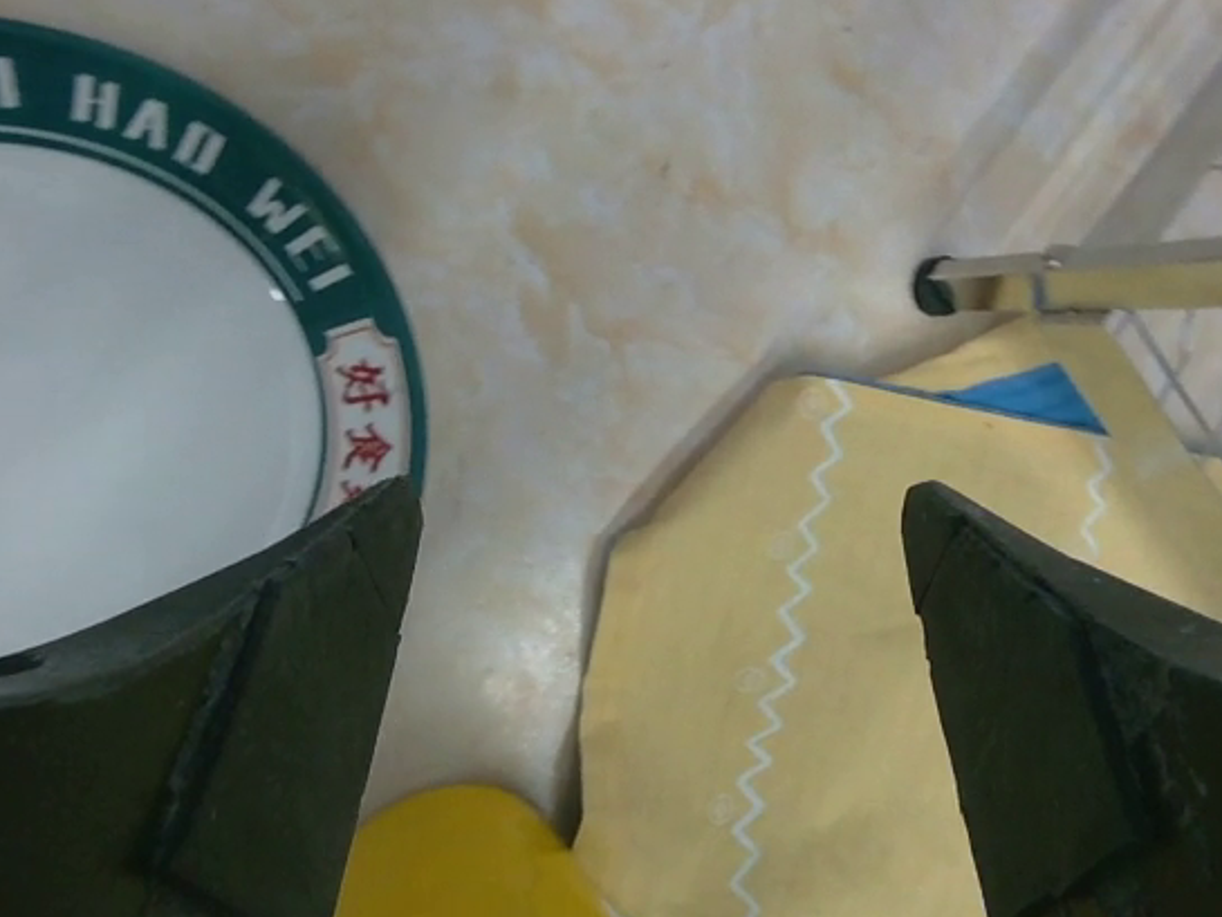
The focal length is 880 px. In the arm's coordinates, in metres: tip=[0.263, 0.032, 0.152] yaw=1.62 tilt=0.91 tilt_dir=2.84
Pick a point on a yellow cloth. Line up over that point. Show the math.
Yellow cloth: at (767, 776)
Spot straight below the gripper: (490, 439)
Offset right in the image ≈ 0.102 m
Offset up in the image ≈ -0.129 m
Image right, in the arm's axes = (cos(yaw), sin(yaw)) = (cos(1.62), sin(1.62)) = (-0.049, 0.999)
Image up, in the arm's axes = (-sin(yaw), cos(yaw)) = (-0.999, -0.049)
Move = offset right · image right + offset up · image up = 0.102 · (-0.049, 0.999) + (-0.129) · (-0.999, -0.049) = (0.124, 0.108) m
New position = tip + move = (0.263, 0.032) + (0.124, 0.108) = (0.387, 0.140) m
Length of the move = √(0.124² + 0.108²) = 0.164 m
Lined up before the move (within 0.02 m)? 0.164 ≥ 0.02, so no
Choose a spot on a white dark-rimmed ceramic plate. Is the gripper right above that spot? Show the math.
White dark-rimmed ceramic plate: at (176, 368)
Spot straight below the gripper: (490, 439)
Offset right in the image ≈ -0.088 m
Offset up in the image ≈ 0.022 m
Image right, in the arm's axes = (cos(yaw), sin(yaw)) = (cos(1.62), sin(1.62)) = (-0.049, 0.999)
Image up, in the arm's axes = (-sin(yaw), cos(yaw)) = (-0.999, -0.049)
Move = offset right · image right + offset up · image up = -0.088 · (-0.049, 0.999) + 0.022 · (-0.999, -0.049) = (-0.018, -0.089) m
New position = tip + move = (0.263, 0.032) + (-0.018, -0.089) = (0.245, -0.057) m
Length of the move = √((-0.018)² + (-0.089)²) = 0.091 m
Lined up (within 0.02 m)? 0.091 ≥ 0.02, so no
